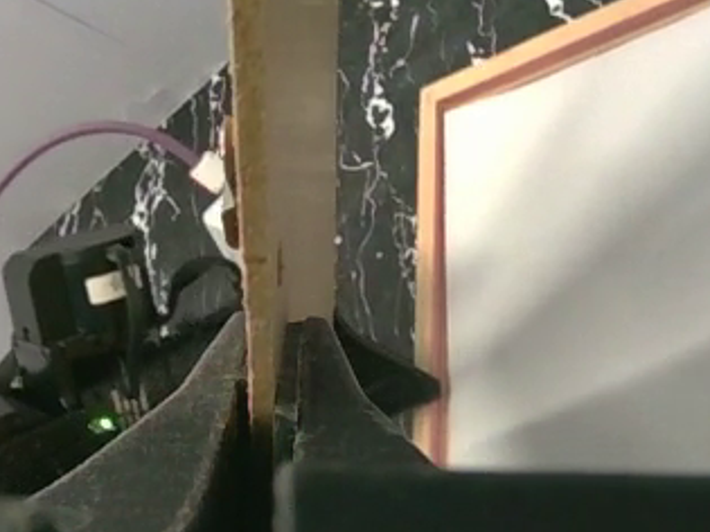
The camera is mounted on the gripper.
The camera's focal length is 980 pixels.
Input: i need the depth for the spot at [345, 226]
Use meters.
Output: 0.724 m
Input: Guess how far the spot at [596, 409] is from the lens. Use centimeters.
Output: 53.2 cm
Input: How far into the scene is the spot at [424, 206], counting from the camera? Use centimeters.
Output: 66.3 cm
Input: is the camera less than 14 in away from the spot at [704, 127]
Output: no
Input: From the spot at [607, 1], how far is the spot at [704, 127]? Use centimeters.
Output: 11.8 cm
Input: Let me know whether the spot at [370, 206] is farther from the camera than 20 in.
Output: yes
